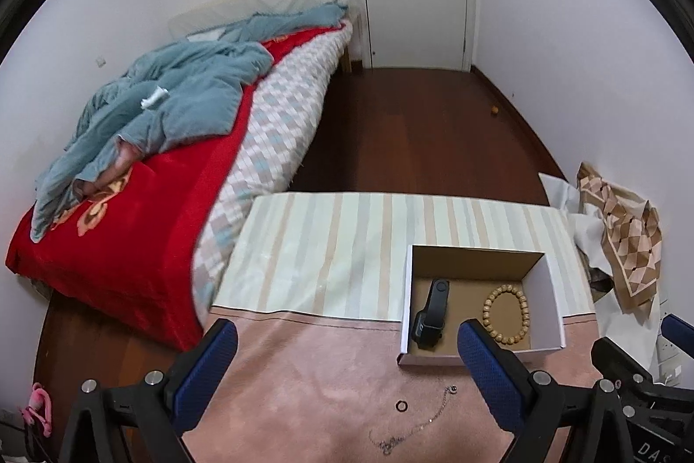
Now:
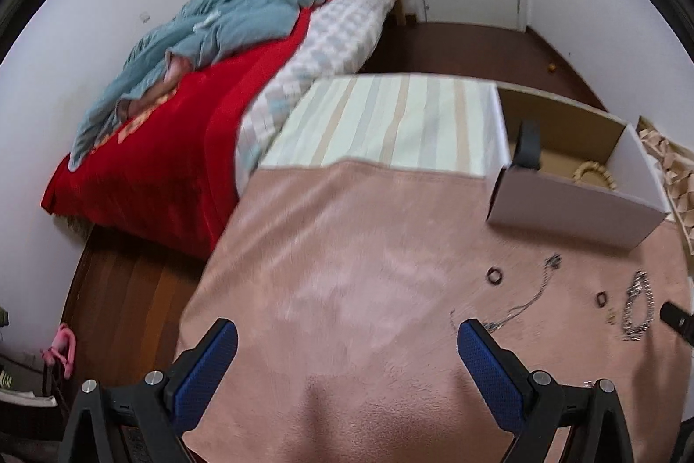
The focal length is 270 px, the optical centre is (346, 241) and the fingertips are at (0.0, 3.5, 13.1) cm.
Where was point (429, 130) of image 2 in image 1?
[355, 274]
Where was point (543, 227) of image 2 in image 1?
[444, 365]
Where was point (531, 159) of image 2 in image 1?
[437, 317]
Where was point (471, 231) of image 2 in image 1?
[385, 373]
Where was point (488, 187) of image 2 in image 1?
[400, 337]
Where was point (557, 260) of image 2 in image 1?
[453, 389]
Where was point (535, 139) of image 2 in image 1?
[443, 296]
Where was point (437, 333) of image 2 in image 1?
[360, 445]
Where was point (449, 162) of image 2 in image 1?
[371, 309]
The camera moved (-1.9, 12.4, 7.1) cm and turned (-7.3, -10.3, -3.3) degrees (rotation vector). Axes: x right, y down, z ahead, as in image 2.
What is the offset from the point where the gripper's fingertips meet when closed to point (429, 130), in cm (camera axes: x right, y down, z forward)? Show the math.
Match in image 1: (355, 274)
Lens distortion: too large to triangulate
Estimated depth: about 27.4 cm
Right of the camera: about 9.3 cm
Down from the camera: about -12.5 cm
From the fingertips = (right, down, depth) - fingertips = (9.3, -12.5, 27.4) - (0.0, 3.5, 13.1) = (9.3, -16.0, 14.3) cm
Between the fingers? no
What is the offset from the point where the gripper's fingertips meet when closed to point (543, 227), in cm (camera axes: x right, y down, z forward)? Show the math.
Match in image 1: (444, 365)
Lens distortion: too large to triangulate
Estimated depth: about 18.4 cm
Right of the camera: about 16.8 cm
Down from the camera: about -1.3 cm
From the fingertips = (right, down, depth) - fingertips = (16.8, -1.3, 18.4) - (0.0, 3.5, 13.1) = (16.8, -4.8, 5.3) cm
Between the fingers? no
